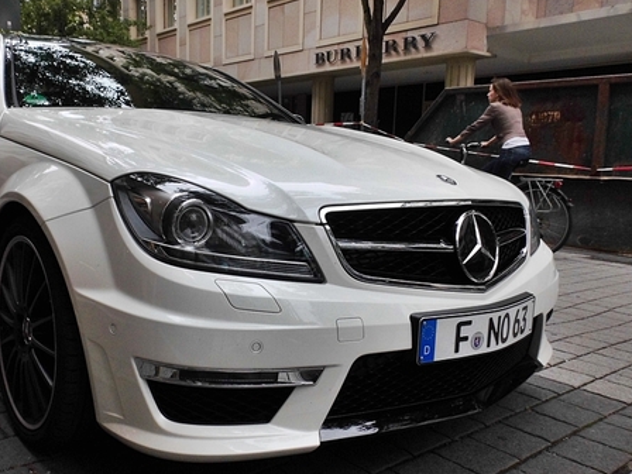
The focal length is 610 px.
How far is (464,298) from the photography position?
1.98 meters

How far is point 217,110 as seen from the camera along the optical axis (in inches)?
119

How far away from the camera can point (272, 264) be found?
1692mm

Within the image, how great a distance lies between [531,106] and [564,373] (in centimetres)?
522

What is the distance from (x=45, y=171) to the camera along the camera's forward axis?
2003mm

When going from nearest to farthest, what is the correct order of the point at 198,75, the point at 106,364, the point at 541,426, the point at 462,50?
the point at 106,364, the point at 541,426, the point at 198,75, the point at 462,50

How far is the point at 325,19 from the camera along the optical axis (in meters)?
16.3

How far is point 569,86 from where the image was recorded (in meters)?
7.40

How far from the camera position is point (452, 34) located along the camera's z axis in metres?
13.3

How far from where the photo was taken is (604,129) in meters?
7.10

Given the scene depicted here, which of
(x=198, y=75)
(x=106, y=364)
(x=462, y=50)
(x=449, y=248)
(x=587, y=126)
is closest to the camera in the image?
(x=106, y=364)

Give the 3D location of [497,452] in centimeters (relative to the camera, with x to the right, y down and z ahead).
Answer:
(68, 81, 238)

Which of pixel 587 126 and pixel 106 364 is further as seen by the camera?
pixel 587 126

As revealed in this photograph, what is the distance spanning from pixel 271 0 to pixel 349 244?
17523 millimetres

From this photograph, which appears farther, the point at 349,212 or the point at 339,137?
the point at 339,137

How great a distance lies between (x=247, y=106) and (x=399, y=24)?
478 inches

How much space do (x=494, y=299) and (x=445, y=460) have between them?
2.11 ft

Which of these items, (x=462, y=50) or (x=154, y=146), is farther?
(x=462, y=50)

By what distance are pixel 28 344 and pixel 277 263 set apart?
101 cm

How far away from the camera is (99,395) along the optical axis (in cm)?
173

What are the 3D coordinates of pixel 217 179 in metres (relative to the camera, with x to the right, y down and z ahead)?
(-0.29, -0.17, 1.77)

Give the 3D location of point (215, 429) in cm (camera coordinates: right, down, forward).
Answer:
(-27, 52, 165)

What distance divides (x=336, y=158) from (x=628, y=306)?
3532 millimetres
